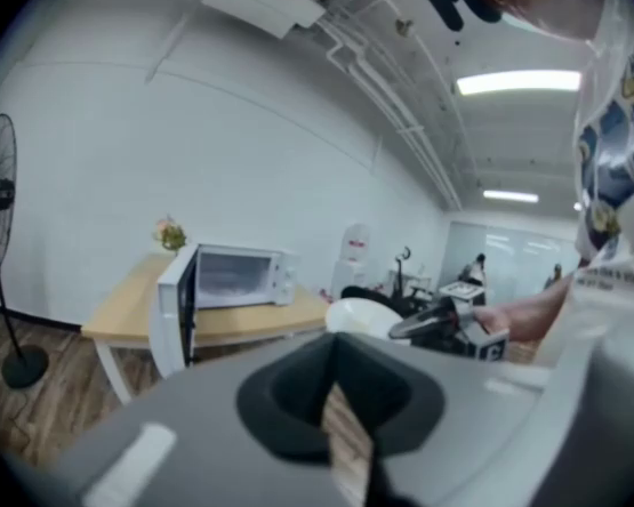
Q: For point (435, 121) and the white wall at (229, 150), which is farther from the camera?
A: Point (435, 121).
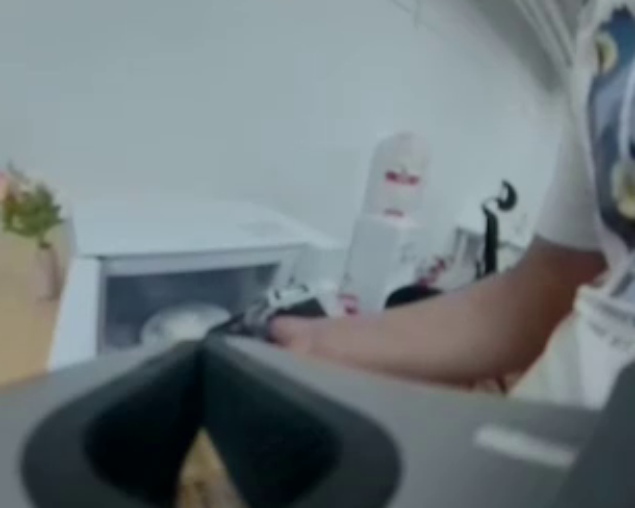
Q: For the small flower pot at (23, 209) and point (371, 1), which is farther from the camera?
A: Point (371, 1).
